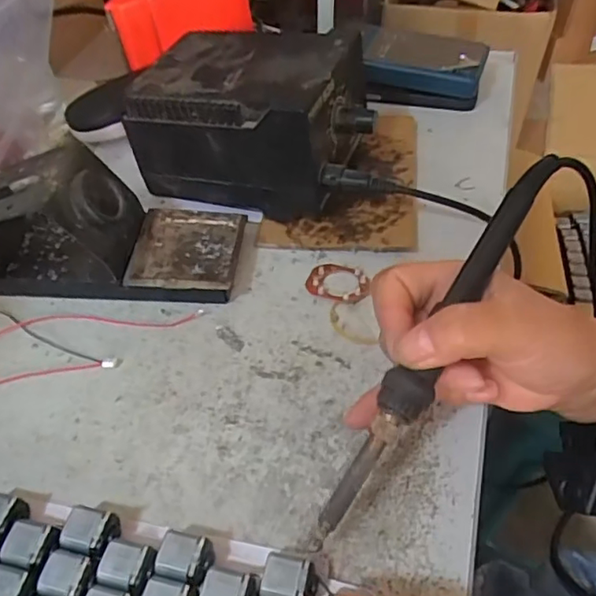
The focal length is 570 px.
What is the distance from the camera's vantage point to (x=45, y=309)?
14.32 inches

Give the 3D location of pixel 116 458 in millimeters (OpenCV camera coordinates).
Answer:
(-95, 84, 294)

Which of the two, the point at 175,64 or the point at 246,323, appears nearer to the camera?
the point at 246,323

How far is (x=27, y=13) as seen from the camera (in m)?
0.33

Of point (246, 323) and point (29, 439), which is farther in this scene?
point (246, 323)

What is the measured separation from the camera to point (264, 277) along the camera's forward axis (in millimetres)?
375

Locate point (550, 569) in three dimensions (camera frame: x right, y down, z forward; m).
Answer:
(0.165, 0.178, 0.373)

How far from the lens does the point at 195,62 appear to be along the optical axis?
0.40 metres

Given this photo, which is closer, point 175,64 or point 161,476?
point 161,476

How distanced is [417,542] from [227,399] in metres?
0.12

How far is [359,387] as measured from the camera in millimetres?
316

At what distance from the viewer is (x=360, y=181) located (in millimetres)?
372

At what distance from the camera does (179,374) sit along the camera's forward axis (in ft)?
1.07

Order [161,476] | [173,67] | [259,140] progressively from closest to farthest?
[161,476] → [259,140] → [173,67]

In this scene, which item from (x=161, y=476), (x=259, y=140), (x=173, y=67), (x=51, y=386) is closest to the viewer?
(x=161, y=476)

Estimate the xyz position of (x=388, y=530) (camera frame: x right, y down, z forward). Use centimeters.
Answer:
(4.2, 10.8, 26.5)

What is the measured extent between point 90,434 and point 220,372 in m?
0.08

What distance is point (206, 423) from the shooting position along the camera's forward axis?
0.31 m

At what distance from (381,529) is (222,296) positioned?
0.546ft

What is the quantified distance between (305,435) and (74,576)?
0.406 feet

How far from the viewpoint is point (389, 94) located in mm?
502

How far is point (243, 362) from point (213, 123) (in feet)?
0.51

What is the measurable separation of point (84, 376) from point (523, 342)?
236 millimetres
